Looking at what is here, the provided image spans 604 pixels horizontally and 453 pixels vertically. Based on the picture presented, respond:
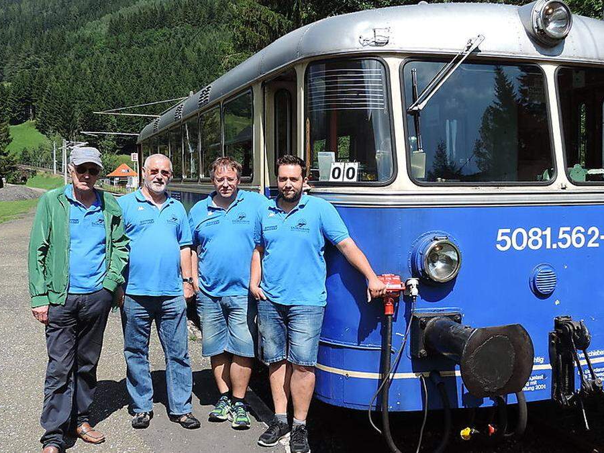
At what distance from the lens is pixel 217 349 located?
16.3 feet

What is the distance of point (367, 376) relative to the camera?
4120 millimetres

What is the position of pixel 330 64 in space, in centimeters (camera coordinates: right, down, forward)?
(18, -100, 428)

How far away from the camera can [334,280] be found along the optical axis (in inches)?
172

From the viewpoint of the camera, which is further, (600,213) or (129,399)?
(129,399)

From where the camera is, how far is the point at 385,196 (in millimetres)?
4043

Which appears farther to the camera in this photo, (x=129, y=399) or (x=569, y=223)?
(x=129, y=399)

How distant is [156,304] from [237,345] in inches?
25.0

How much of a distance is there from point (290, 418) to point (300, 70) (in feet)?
8.28

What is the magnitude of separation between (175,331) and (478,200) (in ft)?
7.64

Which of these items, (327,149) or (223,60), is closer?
(327,149)

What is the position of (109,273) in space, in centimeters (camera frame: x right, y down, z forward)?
(-127, 31, 462)

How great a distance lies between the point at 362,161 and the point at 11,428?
324 centimetres

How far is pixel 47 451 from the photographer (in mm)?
4525

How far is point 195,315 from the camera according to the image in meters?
9.12

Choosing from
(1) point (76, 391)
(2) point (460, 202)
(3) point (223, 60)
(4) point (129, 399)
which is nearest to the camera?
(2) point (460, 202)

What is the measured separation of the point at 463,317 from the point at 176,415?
2311 millimetres

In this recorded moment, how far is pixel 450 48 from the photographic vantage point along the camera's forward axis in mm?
4096

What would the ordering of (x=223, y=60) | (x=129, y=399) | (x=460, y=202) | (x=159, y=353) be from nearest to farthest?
(x=460, y=202), (x=129, y=399), (x=159, y=353), (x=223, y=60)

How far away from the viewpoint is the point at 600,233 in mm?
4297

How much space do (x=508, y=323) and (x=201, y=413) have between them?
98.8 inches

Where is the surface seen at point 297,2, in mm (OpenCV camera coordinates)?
(-136, -7128, 22183)

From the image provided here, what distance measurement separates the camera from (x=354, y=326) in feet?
13.7
